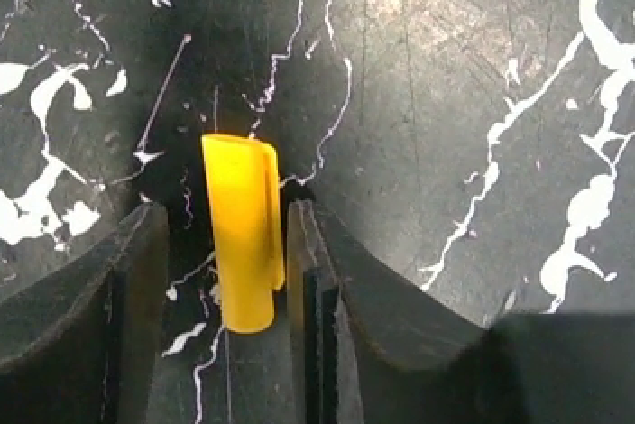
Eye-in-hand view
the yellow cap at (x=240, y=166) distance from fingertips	0.5 inches
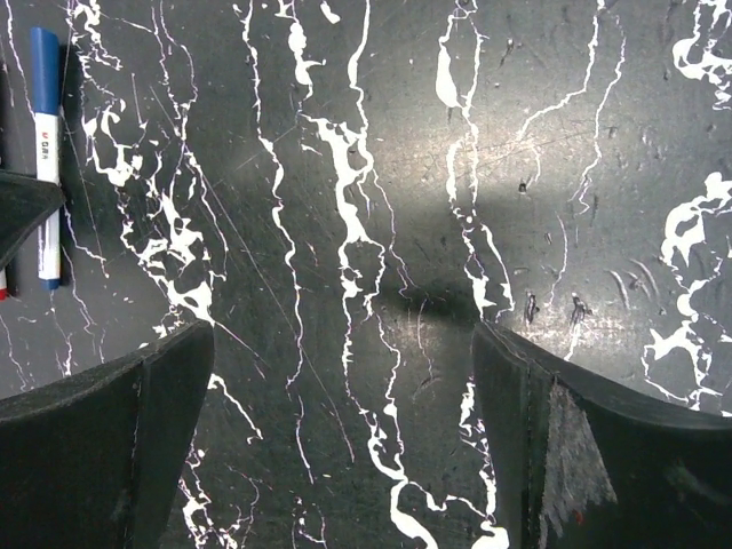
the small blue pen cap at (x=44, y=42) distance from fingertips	8.9 inches
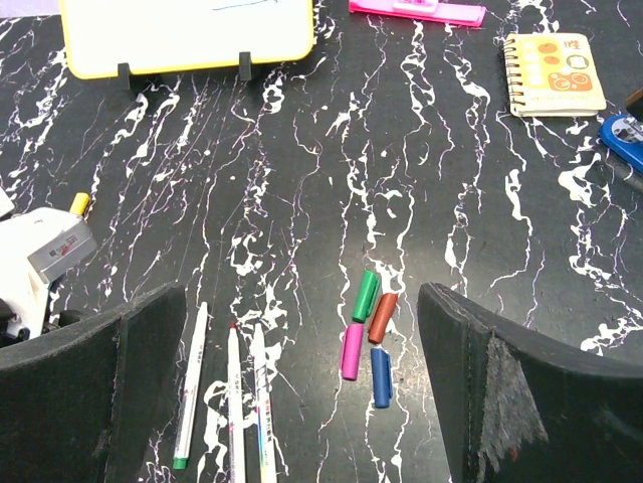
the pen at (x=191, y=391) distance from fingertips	8.4 inches
